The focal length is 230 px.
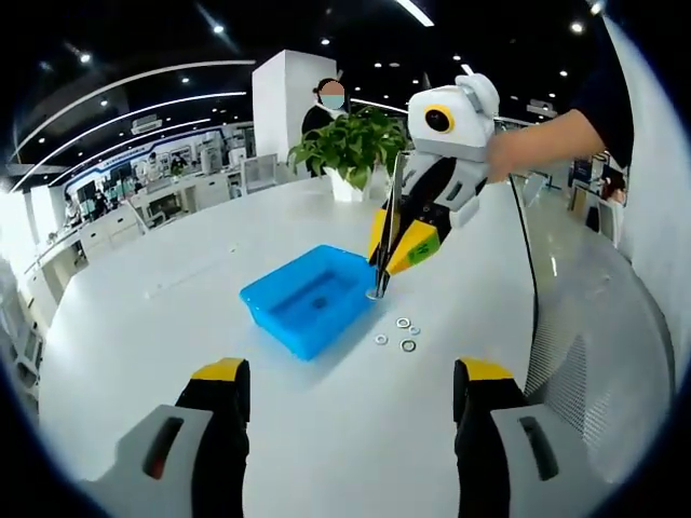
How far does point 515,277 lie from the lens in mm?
349

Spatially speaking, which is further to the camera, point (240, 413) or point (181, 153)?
point (181, 153)

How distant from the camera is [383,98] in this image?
14.853 feet

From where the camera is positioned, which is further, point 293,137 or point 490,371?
point 293,137

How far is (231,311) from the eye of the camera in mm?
307

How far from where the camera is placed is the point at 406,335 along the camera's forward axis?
0.266 metres

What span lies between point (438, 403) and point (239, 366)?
7.40 inches

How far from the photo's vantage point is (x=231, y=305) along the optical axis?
31.9cm

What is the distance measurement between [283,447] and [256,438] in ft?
0.090

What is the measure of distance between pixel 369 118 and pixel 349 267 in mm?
560

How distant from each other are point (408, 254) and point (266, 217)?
625 millimetres

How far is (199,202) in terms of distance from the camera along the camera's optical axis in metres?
2.130

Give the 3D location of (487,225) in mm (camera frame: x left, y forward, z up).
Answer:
(-411, 587, 106)

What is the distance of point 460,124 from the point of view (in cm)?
14.4

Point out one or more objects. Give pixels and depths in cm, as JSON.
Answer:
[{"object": "container", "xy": [308, 302], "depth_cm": 32.4}, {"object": "tweezers", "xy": [387, 232], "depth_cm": 18.3}, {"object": "table", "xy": [324, 432], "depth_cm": 16.1}]

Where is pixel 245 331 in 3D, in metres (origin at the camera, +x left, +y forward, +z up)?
(0.140, 0.273, -0.096)

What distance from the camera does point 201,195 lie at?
211.6 centimetres

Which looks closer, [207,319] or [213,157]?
[207,319]
